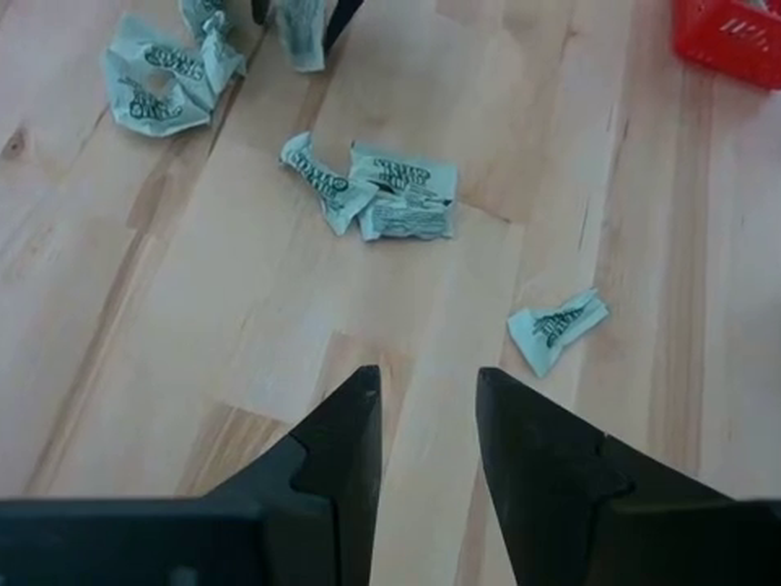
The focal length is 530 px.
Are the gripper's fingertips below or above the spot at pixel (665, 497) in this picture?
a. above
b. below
a

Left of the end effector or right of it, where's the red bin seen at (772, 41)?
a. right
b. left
a

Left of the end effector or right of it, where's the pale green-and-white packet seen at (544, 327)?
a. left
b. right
b

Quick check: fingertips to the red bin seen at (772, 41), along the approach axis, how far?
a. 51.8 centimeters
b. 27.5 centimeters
b

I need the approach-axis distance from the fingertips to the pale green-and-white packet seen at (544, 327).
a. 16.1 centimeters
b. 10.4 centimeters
a

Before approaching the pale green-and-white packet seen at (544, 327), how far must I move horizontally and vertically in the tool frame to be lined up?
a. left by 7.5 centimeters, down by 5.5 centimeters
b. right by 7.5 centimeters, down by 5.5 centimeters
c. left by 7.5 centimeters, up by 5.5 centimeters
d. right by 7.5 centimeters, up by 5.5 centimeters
b

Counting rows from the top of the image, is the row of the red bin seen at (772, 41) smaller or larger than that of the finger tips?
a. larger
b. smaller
b

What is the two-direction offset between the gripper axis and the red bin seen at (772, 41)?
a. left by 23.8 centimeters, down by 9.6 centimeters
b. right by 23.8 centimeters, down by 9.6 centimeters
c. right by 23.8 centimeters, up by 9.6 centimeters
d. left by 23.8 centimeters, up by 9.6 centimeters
c

